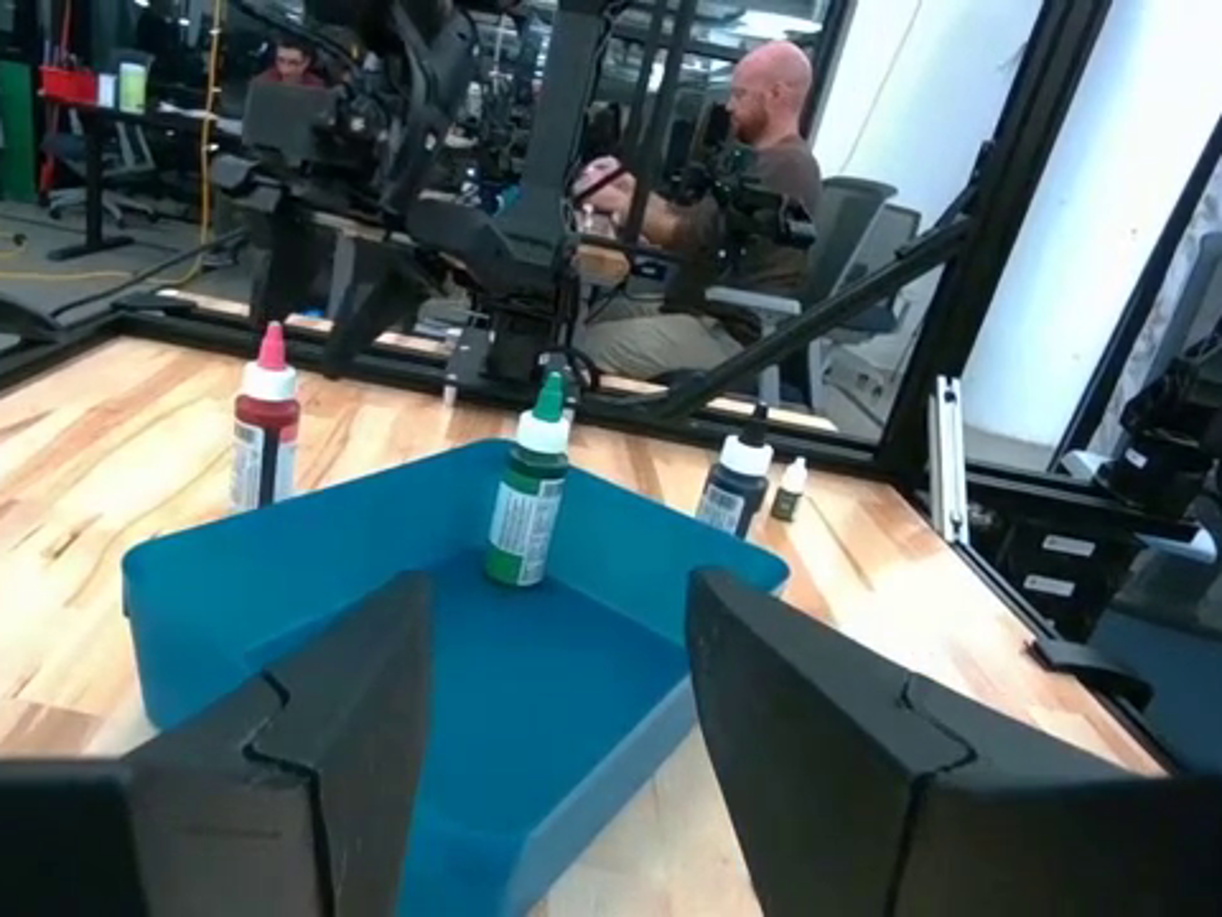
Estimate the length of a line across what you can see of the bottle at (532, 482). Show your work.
Physical size: about 12.2 cm
Opposite edges: (509, 585), (557, 371)
Size in pixels = sqrt((557 - 509)^2 + (585 - 371)^2) = 219 px
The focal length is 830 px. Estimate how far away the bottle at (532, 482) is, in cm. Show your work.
Depth = focal length * physical size / size in pixels = 830 * 12.2 / 219 = 46.2 cm
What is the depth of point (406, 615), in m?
0.090
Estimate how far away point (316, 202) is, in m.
0.433
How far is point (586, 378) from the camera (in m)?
0.783
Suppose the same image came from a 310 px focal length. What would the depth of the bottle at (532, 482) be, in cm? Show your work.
Depth = focal length * physical size / size in pixels = 310 * 12.2 / 219 = 17.3 cm
